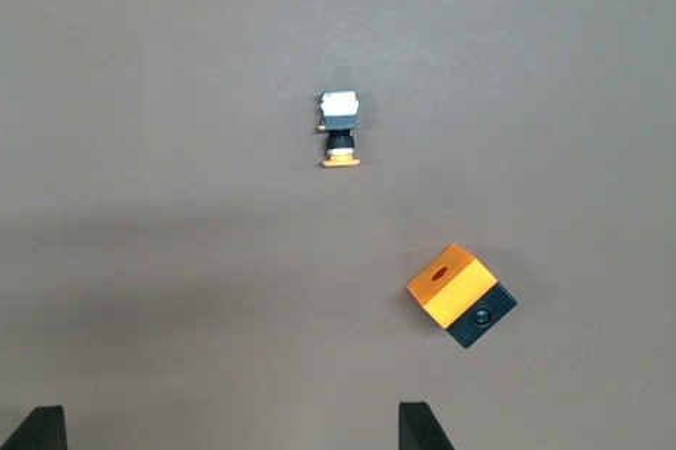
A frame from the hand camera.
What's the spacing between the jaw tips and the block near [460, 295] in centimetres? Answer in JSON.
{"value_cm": 44.4}
